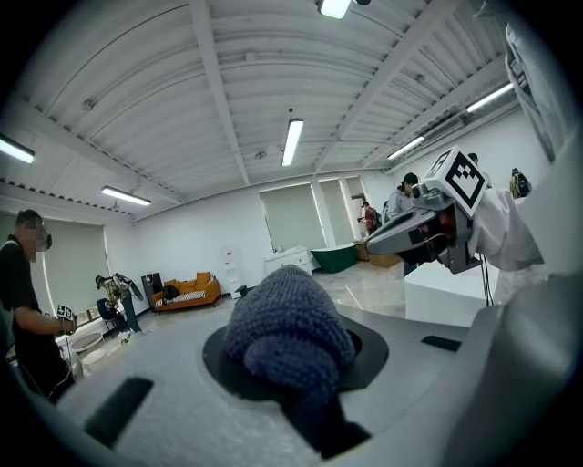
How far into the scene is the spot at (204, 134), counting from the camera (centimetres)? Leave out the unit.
151.2
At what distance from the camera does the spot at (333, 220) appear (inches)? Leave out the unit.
153.8
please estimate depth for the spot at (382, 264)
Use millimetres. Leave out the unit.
2594
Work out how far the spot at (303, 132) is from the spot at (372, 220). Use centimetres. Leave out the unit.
292.3
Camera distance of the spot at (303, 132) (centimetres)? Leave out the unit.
212.1
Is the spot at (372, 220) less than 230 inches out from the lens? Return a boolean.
True
